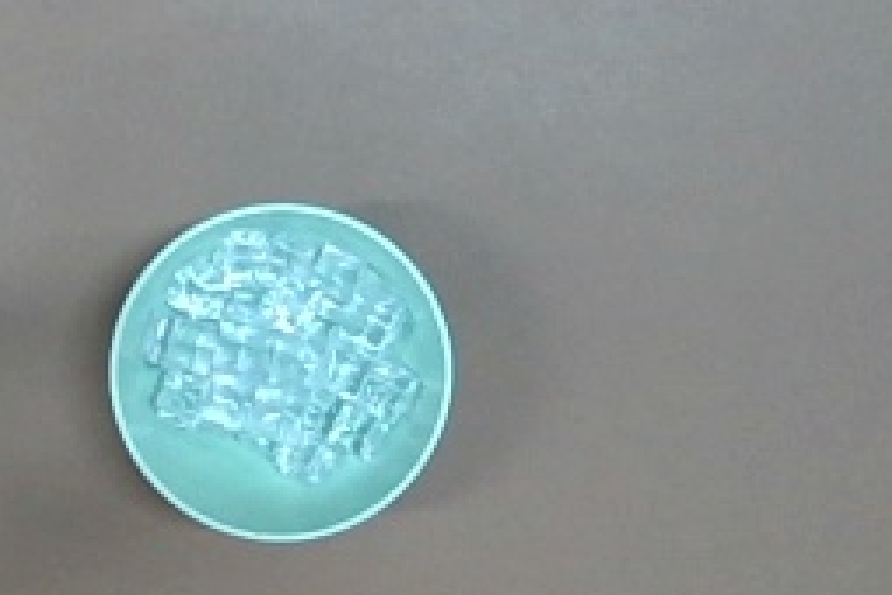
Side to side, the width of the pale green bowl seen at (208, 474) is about 13.6 cm.
